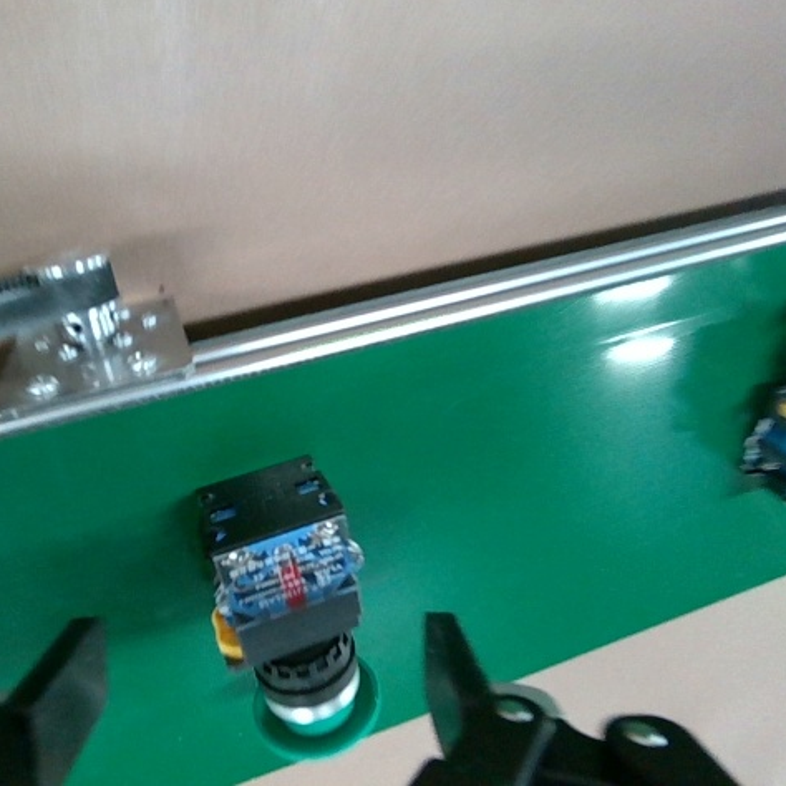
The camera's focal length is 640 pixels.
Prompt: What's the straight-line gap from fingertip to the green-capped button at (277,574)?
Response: 1.9 centimetres

